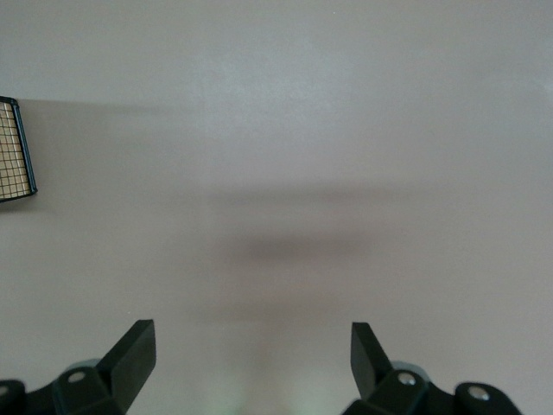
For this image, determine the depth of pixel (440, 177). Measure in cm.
56.6 cm.
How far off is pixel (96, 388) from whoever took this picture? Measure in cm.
10.5 cm.
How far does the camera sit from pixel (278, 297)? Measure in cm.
61.0 cm.
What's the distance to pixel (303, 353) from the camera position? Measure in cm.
63.3 cm.
